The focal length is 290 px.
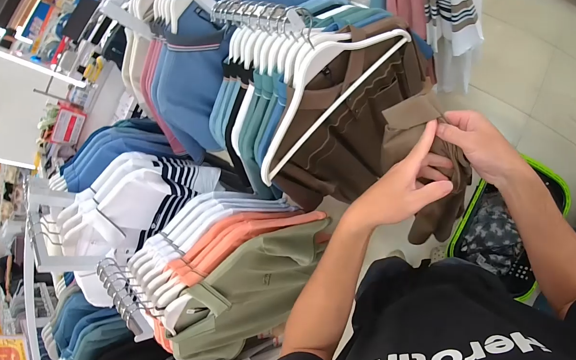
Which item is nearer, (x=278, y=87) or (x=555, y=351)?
(x=555, y=351)

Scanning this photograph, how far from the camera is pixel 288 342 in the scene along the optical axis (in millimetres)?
376

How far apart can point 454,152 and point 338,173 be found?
0.424 m

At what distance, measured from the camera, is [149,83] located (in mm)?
584

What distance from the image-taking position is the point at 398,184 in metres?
0.341

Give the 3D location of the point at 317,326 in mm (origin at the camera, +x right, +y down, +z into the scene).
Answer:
(33, 197, 362)

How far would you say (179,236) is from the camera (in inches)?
23.98

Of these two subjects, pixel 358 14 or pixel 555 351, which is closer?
pixel 555 351

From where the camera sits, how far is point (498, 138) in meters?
0.292

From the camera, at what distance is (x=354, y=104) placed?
0.616 meters

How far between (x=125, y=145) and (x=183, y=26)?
35.7 centimetres

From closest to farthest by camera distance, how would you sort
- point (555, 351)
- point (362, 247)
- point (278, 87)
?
point (555, 351), point (362, 247), point (278, 87)

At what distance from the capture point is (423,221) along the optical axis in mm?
493

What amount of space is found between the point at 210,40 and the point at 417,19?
1.819 feet

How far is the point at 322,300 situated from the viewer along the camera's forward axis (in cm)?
36.3

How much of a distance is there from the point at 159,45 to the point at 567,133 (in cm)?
181.6

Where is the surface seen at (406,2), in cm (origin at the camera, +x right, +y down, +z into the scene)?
(29.4, -51.6, 66.8)

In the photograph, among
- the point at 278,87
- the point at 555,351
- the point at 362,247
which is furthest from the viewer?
the point at 278,87

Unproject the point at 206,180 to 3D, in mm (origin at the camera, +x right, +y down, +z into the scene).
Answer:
(-208, -3, 723)

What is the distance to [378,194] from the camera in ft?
1.138

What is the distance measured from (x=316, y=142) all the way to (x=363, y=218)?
0.295 meters

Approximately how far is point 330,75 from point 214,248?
1.320 feet
